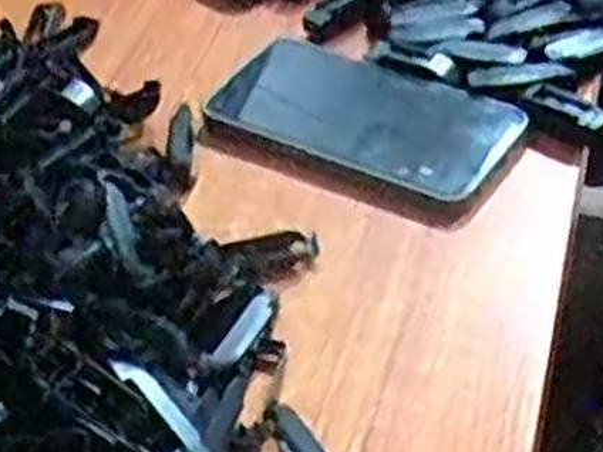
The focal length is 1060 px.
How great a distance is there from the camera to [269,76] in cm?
57.6

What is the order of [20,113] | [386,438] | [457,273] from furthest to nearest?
1. [20,113]
2. [457,273]
3. [386,438]

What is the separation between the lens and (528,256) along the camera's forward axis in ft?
1.553

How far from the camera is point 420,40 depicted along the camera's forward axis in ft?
1.907

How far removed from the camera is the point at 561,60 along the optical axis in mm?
551

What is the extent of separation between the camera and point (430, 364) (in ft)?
1.444

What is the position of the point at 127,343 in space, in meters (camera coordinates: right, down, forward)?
(-0.069, 0.046, 0.422)

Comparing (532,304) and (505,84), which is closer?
(532,304)

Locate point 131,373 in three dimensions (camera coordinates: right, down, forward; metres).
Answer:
(-0.061, 0.053, 0.383)

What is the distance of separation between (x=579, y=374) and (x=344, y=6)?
432mm

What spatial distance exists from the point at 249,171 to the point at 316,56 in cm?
8.5

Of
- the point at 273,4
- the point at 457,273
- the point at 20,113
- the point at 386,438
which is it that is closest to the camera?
the point at 386,438

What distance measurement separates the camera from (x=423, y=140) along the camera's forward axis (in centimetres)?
53.3

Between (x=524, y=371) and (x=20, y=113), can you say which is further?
(x=20, y=113)

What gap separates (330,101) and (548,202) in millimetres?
134

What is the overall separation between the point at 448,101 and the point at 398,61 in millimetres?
42

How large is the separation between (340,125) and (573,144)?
120 millimetres

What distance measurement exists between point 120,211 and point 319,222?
0.097 metres

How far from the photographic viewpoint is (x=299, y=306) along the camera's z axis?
47.1 cm

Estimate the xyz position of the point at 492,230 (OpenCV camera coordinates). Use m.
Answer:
(0.088, 0.002, 0.486)

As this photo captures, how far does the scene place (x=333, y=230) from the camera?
0.504 metres

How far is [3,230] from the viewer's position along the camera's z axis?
0.457m

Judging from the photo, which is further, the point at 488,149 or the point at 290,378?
the point at 488,149
